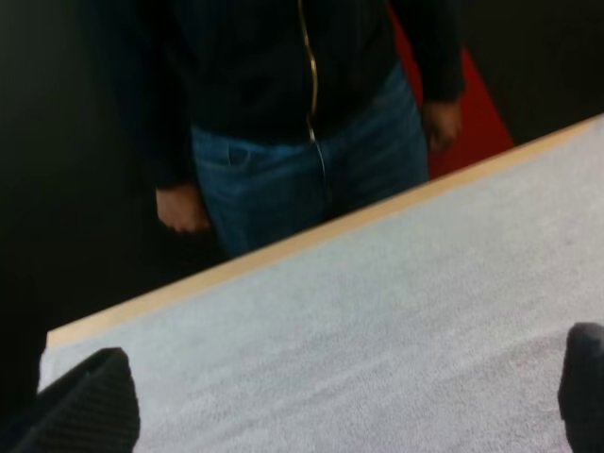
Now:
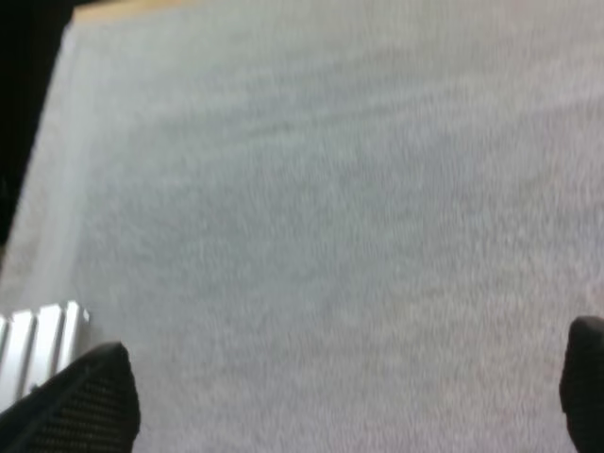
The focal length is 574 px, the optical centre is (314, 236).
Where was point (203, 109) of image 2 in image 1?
[176, 418]
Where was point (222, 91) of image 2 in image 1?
[190, 396]
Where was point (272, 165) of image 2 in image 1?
out of view
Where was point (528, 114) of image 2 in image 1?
[440, 382]
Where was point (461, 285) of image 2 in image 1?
out of view
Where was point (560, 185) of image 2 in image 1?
[477, 446]
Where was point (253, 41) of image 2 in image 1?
[209, 342]
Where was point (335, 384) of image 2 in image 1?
out of view
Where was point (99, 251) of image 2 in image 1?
out of view
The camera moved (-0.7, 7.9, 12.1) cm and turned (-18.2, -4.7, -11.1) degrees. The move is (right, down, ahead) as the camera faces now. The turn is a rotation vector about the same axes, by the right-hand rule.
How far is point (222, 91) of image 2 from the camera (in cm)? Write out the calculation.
Match in image 1: (190, 396)
Lens distortion: small
Corrected for the turn = (190, 396) rotated by (18.2, 4.7, 11.1) degrees = (232, 189)
Shift in y = 189 - 91 = 98 px
Pixels from centre = 189 - 236 = -47 px
Depth = (focal length * move down - pixels from centre * move ahead) / shift = (574 * 7.9 - (-47) * 12.1) / 98 = (4534.6 - (-568.7)) / 98 = 5103.3 / 98 = 52.1 cm
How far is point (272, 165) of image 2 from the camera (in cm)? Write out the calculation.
Match in image 1: out of view, so can't triangulate
Depth by eye ≈ 45.3 cm
